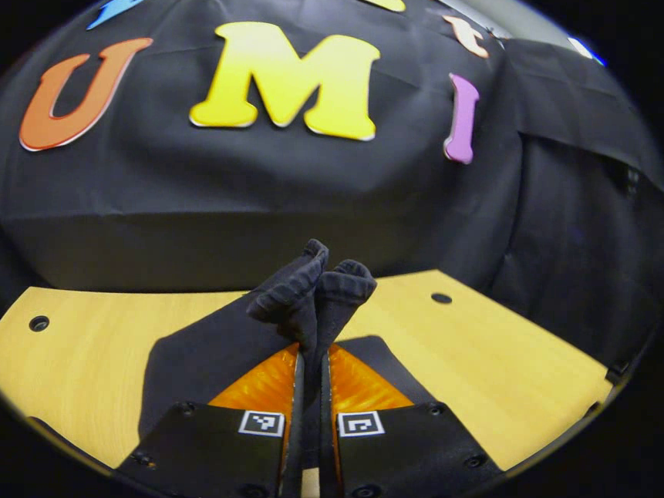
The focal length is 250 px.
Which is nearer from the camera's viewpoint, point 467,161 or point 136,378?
point 136,378

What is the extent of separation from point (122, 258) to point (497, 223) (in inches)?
41.18

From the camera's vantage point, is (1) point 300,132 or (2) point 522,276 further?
(2) point 522,276

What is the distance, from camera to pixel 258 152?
1.256 feet

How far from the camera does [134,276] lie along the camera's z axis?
365mm

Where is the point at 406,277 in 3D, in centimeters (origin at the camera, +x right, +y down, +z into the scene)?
(19.8, 8.4, 62.6)

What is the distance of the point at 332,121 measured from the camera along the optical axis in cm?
41.4

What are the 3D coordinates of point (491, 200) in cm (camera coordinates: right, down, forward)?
(53.1, -18.2, 68.1)

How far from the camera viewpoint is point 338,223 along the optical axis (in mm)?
509

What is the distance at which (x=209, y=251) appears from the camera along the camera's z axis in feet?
1.367

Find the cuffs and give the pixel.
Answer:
(307,284)

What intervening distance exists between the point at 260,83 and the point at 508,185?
0.837 m

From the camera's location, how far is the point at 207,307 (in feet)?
1.298

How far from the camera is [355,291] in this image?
12.6 cm

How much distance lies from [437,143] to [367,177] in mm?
238

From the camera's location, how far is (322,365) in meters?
0.111

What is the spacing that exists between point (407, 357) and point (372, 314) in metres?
0.127

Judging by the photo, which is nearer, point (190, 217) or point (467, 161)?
point (190, 217)
